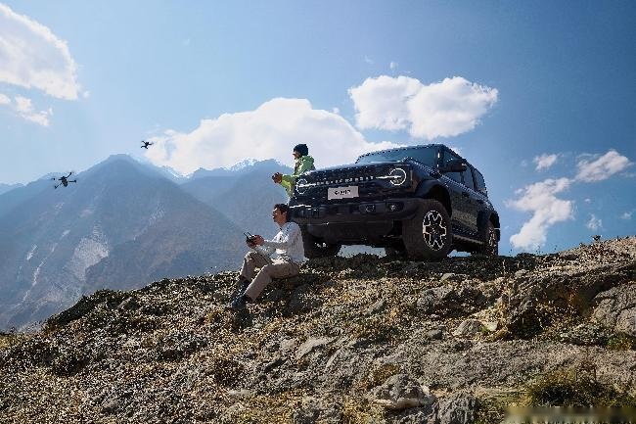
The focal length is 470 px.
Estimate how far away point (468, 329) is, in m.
4.035
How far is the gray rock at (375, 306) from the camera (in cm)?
487.5
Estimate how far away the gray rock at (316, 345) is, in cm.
436.7
